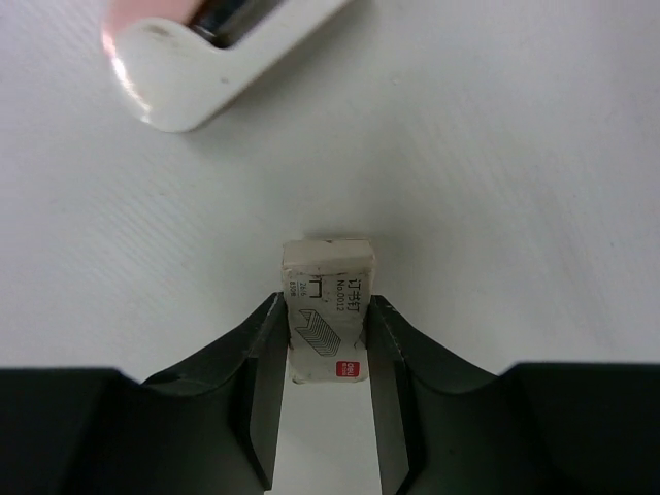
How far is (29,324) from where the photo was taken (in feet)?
0.564

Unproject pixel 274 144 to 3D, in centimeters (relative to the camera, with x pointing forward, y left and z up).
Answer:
(13.0, 1.6, 3.2)

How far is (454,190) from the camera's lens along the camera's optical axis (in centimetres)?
13.5

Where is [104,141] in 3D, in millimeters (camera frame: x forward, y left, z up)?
(131, 72, 34)

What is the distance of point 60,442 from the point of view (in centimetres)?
3.2

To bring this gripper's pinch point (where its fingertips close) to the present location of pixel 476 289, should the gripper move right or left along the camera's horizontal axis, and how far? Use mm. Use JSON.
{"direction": "right", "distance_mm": 57}

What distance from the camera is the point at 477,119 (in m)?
0.123

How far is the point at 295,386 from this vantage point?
0.603 ft

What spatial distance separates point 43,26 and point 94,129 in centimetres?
3.0

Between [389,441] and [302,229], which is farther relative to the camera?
[302,229]

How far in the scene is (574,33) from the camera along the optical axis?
0.111m

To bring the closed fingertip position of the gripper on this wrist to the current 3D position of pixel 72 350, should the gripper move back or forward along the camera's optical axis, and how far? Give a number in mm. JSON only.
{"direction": "forward", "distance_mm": 30}

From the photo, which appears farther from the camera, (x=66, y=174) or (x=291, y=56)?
(x=66, y=174)

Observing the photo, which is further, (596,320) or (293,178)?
(596,320)

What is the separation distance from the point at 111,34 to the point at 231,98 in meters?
0.030

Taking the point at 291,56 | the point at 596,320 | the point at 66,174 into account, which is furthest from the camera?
the point at 596,320

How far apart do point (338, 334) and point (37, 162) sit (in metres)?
0.117

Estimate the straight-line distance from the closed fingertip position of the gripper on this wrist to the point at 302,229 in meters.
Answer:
0.028

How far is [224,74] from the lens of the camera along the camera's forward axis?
95mm

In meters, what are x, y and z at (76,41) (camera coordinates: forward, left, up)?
(0.116, 0.072, 0.059)

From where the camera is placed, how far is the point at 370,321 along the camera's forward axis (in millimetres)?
130

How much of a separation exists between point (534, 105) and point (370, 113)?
0.160 ft

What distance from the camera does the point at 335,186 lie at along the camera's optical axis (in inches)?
5.34

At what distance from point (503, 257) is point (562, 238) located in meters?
0.021

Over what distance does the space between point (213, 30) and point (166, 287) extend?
3.97 inches

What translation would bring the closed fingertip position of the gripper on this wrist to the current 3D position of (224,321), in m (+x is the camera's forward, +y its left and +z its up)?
(0.018, 0.042, -0.010)

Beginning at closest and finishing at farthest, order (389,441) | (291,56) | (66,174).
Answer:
1. (389,441)
2. (291,56)
3. (66,174)
